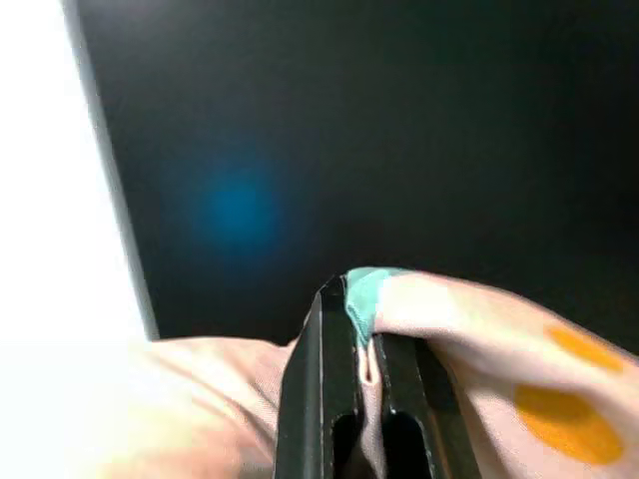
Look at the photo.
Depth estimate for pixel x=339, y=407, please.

Roughly 6.5 centimeters

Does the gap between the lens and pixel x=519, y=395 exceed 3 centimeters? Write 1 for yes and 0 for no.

1

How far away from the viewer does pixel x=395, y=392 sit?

Roughly 6.8 centimeters

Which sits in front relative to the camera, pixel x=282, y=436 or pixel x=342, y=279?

Pixel x=282, y=436

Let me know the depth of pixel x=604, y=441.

Roughly 7.8 centimeters

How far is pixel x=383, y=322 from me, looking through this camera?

Roughly 7.7 centimeters

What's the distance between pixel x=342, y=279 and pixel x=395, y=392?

Roughly 2.8 centimeters

